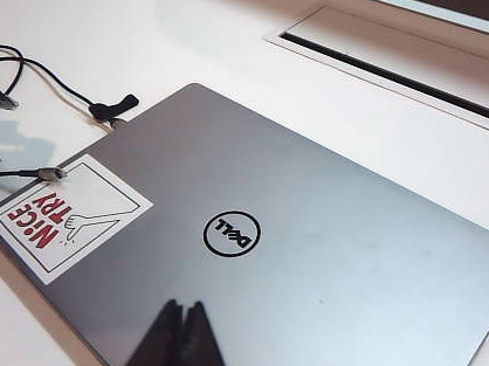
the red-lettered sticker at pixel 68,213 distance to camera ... 39.7 cm
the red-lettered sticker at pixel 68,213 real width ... 9.0 cm
